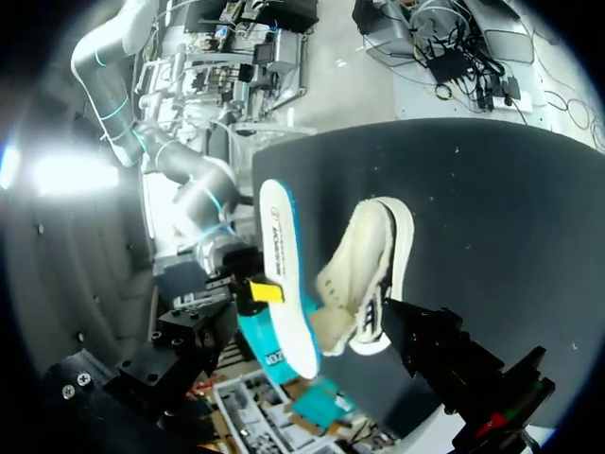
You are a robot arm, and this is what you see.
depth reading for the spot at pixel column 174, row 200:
33.5 centimeters.
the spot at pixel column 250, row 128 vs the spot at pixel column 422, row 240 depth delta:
96.0 centimeters.
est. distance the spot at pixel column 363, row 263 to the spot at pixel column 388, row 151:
16.8 centimeters.
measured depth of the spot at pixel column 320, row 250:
42.8 centimeters.
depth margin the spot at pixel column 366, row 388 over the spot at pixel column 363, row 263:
7.0 centimeters.
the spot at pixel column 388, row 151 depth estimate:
24.7 centimeters.
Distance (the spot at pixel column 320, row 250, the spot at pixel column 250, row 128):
114.6 centimeters.
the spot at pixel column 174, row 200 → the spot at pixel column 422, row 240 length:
43.8 centimeters.
